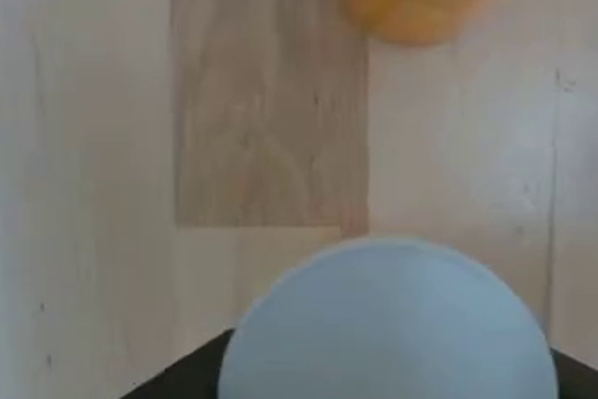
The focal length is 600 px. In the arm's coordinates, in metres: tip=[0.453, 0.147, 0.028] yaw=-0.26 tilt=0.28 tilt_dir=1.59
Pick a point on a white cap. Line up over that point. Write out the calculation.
White cap: pixel (390, 390)
Where the gripper would land: (370, 349)
Gap right in the picture ≈ 0.001 m
Gap up in the picture ≈ 0.002 m
Picture right, in the arm's axes = (cos(yaw), sin(yaw)) = (cos(-0.26), sin(-0.26)) = (0.966, -0.257)
Picture up, in the arm's axes = (-sin(yaw), cos(yaw)) = (0.257, 0.966)
Move = gap right × picture right + gap up × picture up = 0.001 × (0.966, -0.257) + 0.002 × (0.257, 0.966) = (0.001, 0.002) m
Target = tip + move = (0.453, 0.147) + (0.001, 0.002) = (0.454, 0.149) m
Distance to move = √(0.001² + 0.002²) = 0.002 m
Lined up before moving (within 0.02 m)? 0.002 < 0.02, so yes
